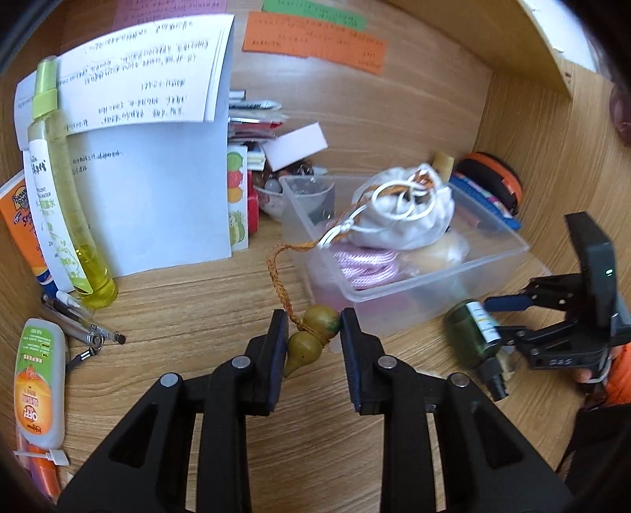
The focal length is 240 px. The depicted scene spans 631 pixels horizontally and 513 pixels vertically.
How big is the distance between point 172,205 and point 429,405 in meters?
0.221

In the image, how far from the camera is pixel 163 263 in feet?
0.686

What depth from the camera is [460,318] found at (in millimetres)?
176

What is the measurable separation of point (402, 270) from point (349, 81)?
0.923 feet

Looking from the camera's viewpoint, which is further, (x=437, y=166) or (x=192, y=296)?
(x=437, y=166)

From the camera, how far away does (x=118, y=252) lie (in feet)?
0.581

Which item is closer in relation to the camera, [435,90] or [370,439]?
[370,439]

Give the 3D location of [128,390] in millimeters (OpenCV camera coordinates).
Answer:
(-132, 96, 112)

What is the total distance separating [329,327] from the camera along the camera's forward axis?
0.110m

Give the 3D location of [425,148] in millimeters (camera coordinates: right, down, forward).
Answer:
(220, -212, 415)

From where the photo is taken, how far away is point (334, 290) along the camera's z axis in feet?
0.452

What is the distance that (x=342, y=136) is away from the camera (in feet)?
1.116

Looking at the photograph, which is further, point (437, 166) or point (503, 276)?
point (437, 166)

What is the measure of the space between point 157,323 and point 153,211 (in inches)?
3.78

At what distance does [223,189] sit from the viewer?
0.643 feet

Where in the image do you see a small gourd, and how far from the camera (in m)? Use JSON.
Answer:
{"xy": [313, 335], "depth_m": 0.109}

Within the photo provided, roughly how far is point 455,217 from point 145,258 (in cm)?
39.3

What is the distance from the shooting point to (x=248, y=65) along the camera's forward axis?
0.225 m
